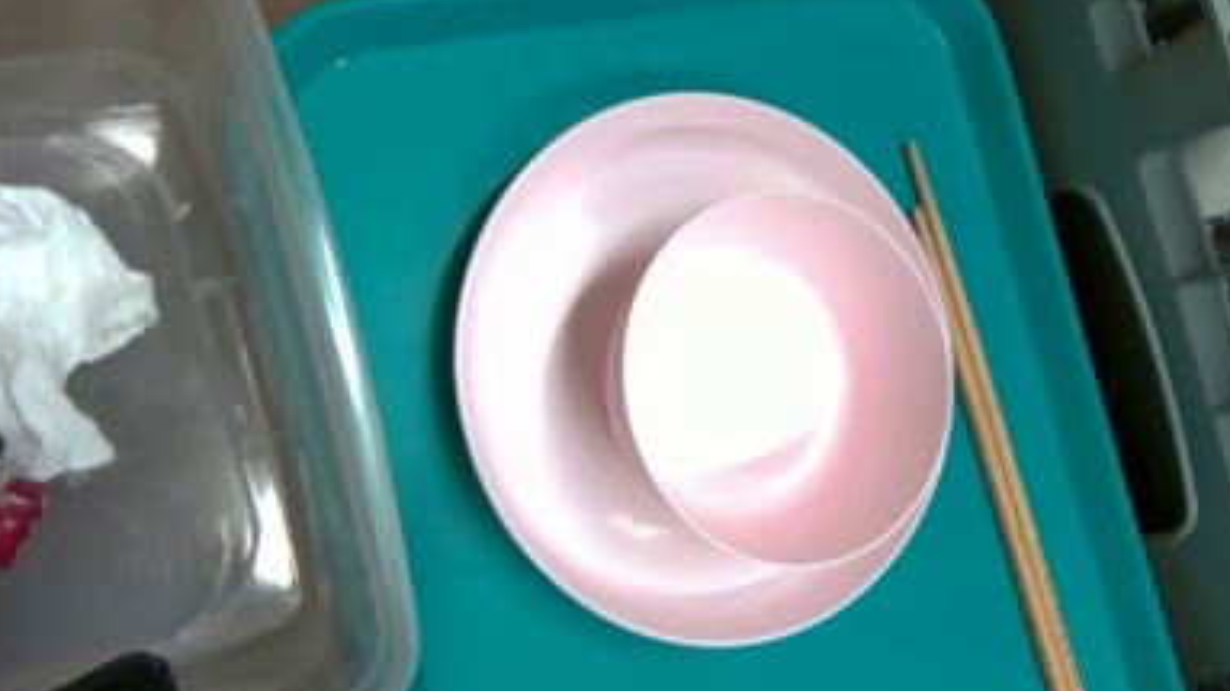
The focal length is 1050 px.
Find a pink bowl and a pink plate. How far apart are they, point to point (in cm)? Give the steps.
Pink bowl: pixel (788, 361), depth ≈ 37.8 cm
Pink plate: pixel (679, 149), depth ≈ 36.4 cm
Difference in the image plane ≈ 8.4 cm
Depth difference = 37.8 − 36.4 = 1.4 cm
Straight-line distance = √(difference in the image plane² + depth difference²) = √(8.4² + 1.4²) = 8.5 cm
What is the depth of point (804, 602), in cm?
35.5
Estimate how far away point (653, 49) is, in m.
0.380
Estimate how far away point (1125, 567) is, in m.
0.430
